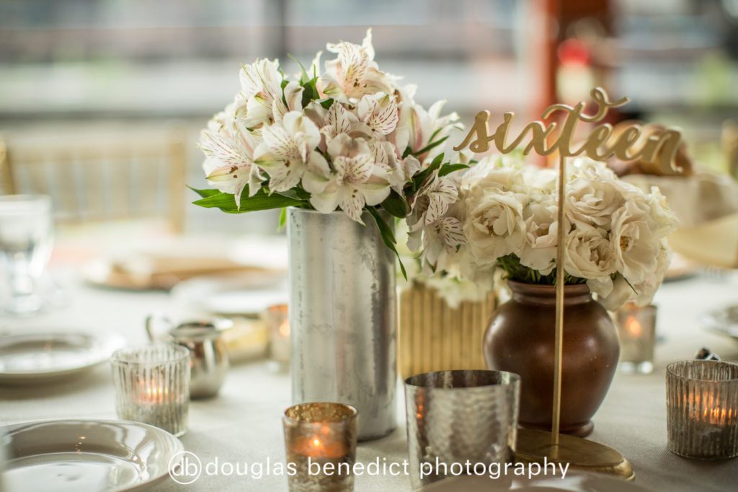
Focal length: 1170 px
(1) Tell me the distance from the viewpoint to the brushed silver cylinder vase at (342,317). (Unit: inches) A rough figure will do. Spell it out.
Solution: thirty-nine inches
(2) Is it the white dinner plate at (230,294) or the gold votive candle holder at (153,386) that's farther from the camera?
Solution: the white dinner plate
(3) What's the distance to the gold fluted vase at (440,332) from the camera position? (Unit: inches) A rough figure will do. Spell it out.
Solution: forty-four inches
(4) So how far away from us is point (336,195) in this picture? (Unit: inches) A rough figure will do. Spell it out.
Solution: thirty-seven inches
